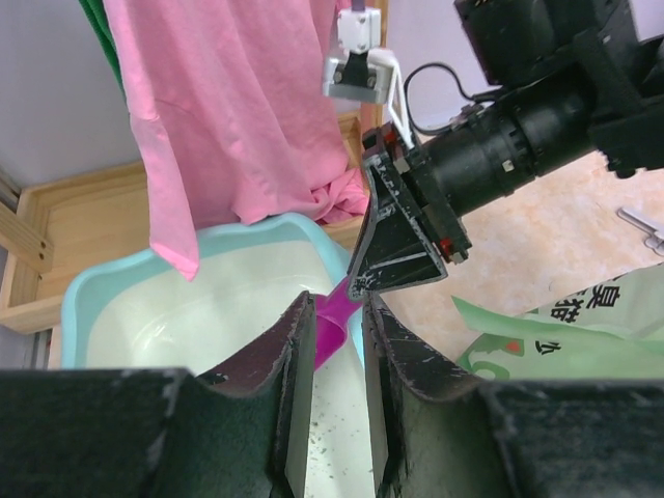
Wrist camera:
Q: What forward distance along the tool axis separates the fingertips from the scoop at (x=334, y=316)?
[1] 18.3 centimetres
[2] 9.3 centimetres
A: [2]
